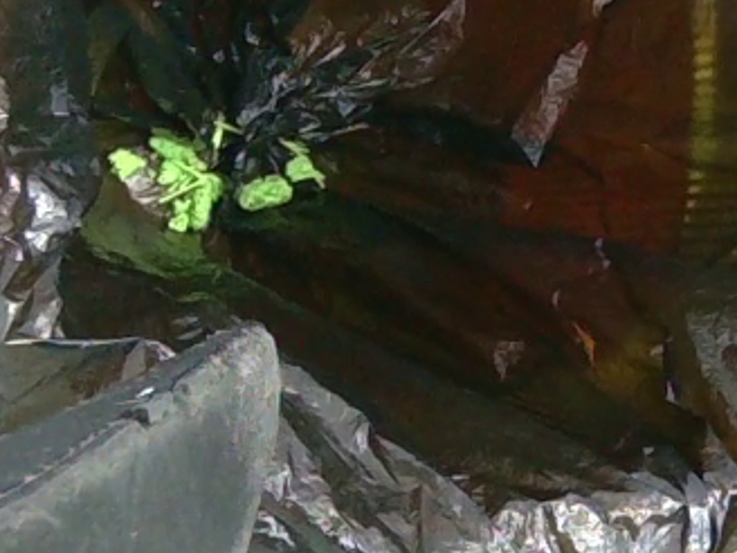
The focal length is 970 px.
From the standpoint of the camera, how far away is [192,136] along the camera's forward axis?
447mm

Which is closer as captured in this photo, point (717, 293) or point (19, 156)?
point (19, 156)

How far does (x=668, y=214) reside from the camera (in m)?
0.321

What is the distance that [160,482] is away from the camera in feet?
0.377

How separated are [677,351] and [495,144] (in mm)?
177

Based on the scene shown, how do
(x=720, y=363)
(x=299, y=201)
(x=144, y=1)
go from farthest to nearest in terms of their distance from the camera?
(x=299, y=201) > (x=144, y=1) > (x=720, y=363)

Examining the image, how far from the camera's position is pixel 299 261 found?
436mm

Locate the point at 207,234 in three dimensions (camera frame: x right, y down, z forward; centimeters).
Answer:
(-6.7, -1.9, 45.3)

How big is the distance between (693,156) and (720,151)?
12 millimetres

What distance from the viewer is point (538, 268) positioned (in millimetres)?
358

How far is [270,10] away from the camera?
39.9 centimetres

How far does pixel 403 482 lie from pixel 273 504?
2.9cm

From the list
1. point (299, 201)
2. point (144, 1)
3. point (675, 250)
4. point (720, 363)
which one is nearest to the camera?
point (720, 363)

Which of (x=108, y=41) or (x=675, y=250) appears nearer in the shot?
(x=675, y=250)

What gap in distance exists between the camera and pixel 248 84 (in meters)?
0.438

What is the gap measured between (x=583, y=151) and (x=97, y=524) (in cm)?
29.4

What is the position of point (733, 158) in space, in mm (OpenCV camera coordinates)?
(119, -38, 301)

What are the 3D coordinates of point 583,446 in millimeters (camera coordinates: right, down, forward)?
(52, 41, 232)

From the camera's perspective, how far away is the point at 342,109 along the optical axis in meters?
0.459

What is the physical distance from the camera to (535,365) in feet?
1.060

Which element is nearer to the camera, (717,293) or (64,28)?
(64,28)

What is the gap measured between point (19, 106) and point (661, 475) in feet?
0.489

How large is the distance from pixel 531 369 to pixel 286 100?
191mm
